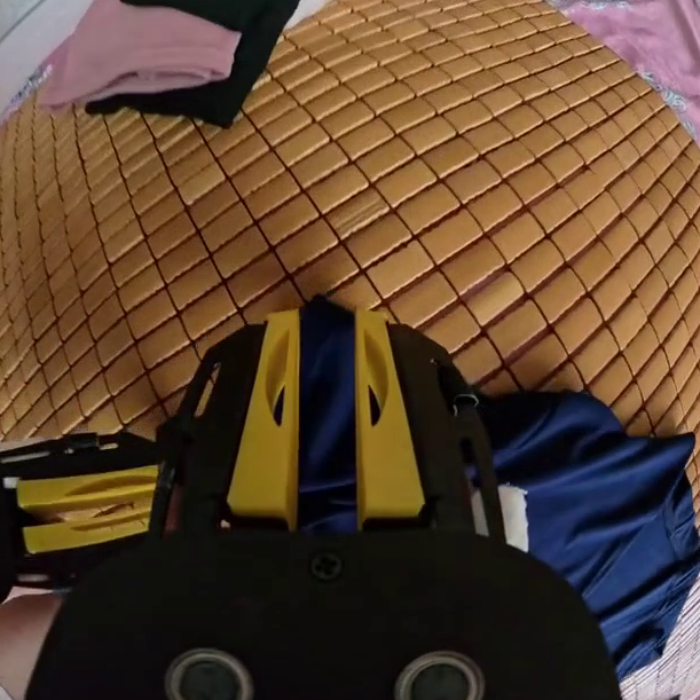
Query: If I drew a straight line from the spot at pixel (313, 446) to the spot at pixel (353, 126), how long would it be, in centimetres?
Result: ~22.9 cm
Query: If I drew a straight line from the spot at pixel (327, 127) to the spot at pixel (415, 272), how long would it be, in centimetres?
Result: ~13.3 cm
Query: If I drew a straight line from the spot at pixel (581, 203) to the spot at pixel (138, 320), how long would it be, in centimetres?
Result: ~35.0 cm
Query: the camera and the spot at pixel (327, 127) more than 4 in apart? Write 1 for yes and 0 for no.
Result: 1
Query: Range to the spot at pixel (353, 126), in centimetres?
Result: ~20.6 cm
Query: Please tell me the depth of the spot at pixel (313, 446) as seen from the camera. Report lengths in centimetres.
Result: ~19.0 cm
